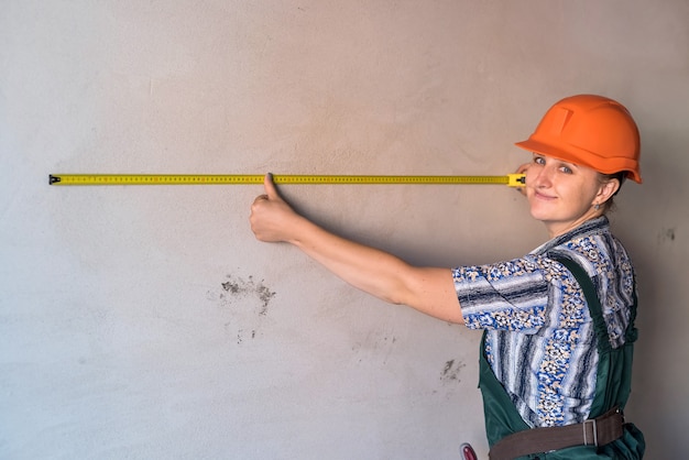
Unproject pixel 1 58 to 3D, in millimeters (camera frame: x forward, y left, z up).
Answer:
(1266, 812, 405)

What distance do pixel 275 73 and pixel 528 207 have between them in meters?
1.13

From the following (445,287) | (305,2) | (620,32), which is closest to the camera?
(445,287)

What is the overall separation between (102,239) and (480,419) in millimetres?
1519

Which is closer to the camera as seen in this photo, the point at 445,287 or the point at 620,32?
the point at 445,287

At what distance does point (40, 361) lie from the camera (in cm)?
138

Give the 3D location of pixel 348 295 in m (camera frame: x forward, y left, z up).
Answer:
(1.75, -0.01, -0.21)

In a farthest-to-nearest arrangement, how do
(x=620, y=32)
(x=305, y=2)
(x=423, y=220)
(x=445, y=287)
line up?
(x=620, y=32) > (x=423, y=220) > (x=305, y=2) > (x=445, y=287)

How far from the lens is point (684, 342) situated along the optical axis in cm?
262

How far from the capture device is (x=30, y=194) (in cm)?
133

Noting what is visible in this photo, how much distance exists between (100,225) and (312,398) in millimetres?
836

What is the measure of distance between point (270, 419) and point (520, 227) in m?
1.17

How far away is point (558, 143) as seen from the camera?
1.54 meters

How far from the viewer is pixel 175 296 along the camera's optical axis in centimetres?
150

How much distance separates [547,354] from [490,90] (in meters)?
1.00

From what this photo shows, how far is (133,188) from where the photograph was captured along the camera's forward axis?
1.43 meters

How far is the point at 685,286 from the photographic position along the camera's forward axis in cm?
259

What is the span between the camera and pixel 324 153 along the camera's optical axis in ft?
5.44

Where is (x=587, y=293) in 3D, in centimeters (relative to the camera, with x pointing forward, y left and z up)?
(131, -59, -15)

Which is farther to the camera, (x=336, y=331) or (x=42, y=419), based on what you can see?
(x=336, y=331)

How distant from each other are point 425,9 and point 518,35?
1.41ft

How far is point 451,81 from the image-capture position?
1857 mm

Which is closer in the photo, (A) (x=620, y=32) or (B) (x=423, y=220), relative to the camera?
(B) (x=423, y=220)
